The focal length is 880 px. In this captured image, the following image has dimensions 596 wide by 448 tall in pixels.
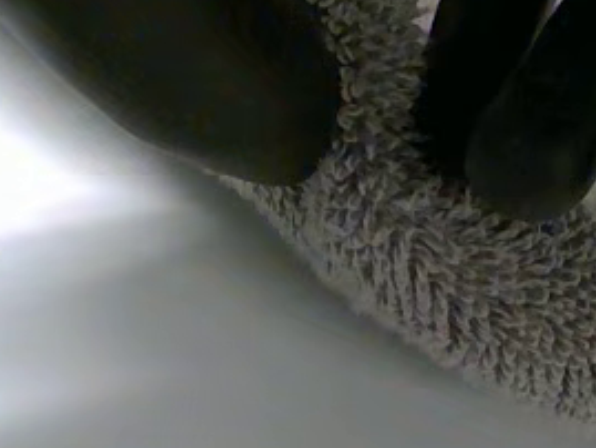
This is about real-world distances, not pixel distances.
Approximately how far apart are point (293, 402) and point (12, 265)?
0.047m

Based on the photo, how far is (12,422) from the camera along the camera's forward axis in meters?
0.119

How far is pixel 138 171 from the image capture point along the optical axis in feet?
0.522

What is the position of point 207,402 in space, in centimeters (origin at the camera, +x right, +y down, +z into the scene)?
(-1.3, 2.6, 13.1)

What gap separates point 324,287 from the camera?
6.15 inches

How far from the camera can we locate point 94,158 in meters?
0.157

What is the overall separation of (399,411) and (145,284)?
4.6cm

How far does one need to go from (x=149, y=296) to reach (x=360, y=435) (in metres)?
0.040

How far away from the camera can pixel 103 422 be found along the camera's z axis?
4.84 inches

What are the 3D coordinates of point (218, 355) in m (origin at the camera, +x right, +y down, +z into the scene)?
(-0.012, 0.020, 0.137)

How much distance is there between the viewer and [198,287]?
14.6 cm

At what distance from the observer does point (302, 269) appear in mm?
157

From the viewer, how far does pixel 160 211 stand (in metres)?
0.154

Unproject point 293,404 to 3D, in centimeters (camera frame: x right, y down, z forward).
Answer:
(-0.1, 2.8, 13.6)

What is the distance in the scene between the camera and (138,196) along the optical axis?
0.155m

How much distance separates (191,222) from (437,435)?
0.056 metres
